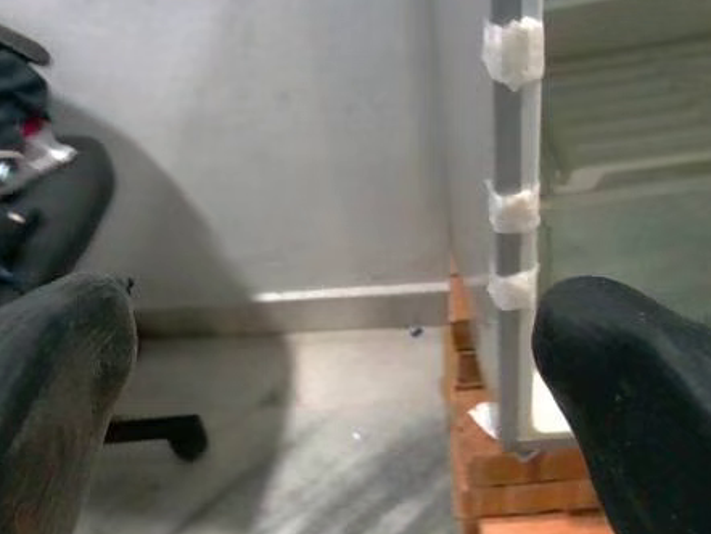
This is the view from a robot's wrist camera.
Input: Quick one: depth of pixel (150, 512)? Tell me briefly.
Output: 37.1 inches.
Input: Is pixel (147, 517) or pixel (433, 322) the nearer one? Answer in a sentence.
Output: That's pixel (147, 517).
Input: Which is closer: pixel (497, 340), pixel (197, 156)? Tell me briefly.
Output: Closer: pixel (497, 340)
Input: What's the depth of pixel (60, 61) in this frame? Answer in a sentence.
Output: That's 36.5 inches.
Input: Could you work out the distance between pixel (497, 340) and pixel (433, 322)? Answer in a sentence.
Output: That's roughly 22.1 inches.
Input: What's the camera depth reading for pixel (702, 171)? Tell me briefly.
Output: Somewhere near 23.3 inches.
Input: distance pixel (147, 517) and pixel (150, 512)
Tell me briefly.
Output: 0.3 inches or so.
